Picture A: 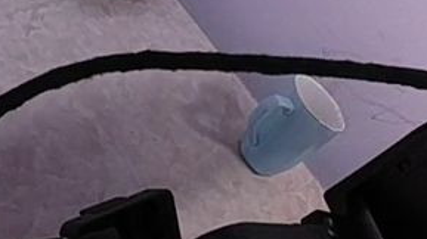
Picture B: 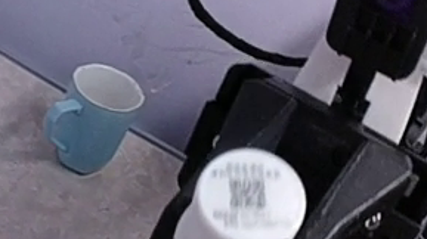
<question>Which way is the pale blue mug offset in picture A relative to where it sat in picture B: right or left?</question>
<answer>right</answer>
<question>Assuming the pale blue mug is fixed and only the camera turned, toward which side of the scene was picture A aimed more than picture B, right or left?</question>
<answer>left</answer>
